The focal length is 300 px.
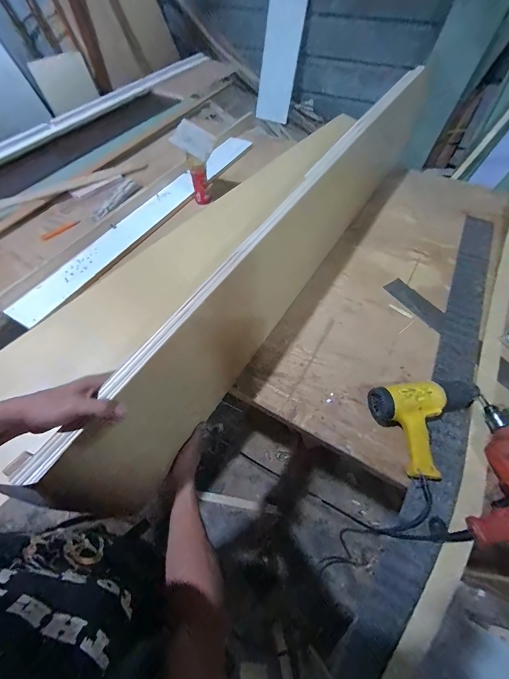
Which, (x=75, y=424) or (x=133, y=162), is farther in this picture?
(x=133, y=162)

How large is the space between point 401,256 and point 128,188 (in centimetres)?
104.9

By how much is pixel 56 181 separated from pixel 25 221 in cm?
29.1

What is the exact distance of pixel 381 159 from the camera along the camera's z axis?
56.60 inches

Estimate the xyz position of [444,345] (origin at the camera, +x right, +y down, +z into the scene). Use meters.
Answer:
(0.495, 0.015, 0.781)

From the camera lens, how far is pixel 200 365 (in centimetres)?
67.0

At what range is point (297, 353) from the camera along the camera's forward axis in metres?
0.771

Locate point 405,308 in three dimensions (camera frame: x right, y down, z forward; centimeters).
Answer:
(42.9, -8.8, 85.4)

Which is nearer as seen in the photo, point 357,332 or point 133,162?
point 357,332

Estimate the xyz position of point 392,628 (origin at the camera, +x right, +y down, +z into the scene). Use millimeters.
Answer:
(261, 548, 569)

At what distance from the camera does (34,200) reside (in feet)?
3.652

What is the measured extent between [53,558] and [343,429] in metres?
0.538

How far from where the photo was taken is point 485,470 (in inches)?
23.66

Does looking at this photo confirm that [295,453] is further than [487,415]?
Yes

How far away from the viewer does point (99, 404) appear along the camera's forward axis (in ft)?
1.211

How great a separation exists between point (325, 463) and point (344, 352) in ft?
2.526

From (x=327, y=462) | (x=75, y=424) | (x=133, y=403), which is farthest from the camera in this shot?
(x=327, y=462)

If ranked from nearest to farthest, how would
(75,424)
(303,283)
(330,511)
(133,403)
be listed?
(75,424) → (133,403) → (303,283) → (330,511)

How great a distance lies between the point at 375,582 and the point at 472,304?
0.751m

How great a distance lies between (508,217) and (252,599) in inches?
64.37

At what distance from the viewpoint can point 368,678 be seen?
56.8cm

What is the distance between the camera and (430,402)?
2.064 ft

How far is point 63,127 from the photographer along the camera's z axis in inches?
56.81
